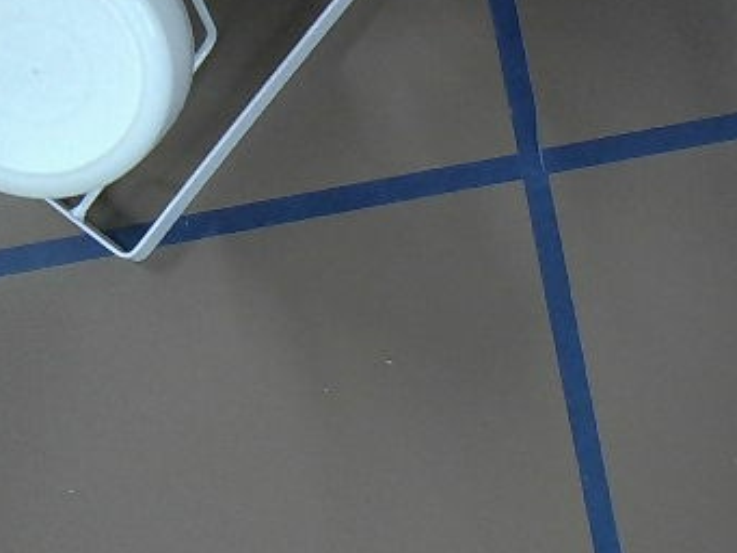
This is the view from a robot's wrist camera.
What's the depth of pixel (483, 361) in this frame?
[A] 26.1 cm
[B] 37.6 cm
B
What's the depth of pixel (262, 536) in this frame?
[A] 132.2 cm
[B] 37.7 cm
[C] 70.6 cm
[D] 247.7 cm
B
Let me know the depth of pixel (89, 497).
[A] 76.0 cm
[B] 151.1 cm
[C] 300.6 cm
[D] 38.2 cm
D
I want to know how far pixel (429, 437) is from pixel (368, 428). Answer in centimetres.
2.3 cm.
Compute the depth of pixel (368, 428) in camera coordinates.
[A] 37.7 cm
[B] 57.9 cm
A
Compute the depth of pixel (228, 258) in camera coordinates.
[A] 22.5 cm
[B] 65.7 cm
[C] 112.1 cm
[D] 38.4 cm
D
